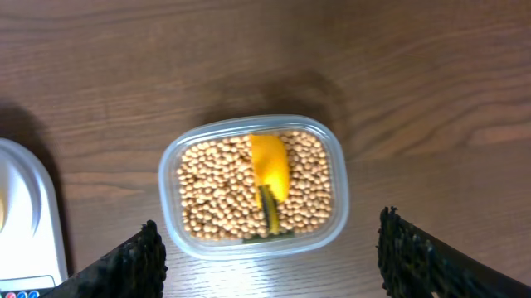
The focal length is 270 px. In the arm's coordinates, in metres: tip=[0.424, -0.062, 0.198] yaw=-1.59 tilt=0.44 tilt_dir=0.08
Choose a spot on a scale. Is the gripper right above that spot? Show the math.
Scale: pixel (34, 272)
Spot straight below the gripper: (270, 193)
Offset right in the image: about -0.266 m
Offset up in the image: about -0.105 m
Image right, in the arm's axes = (cos(yaw), sin(yaw)) = (cos(-1.59), sin(-1.59)) = (-0.019, -1.000)
Image up, in the arm's axes = (-sin(yaw), cos(yaw)) = (1.000, -0.019)
Move = offset right * image right + offset up * image up = -0.266 * (-0.019, -1.000) + (-0.105) * (1.000, -0.019) = (-0.100, 0.268) m
Goal = tip + move = (0.424, -0.062) + (-0.100, 0.268) = (0.324, 0.206) m
Length of the move = sqrt((-0.100)^2 + 0.268^2) = 0.286 m
Lined up (within 0.02 m)? 0.286 >= 0.02, so no
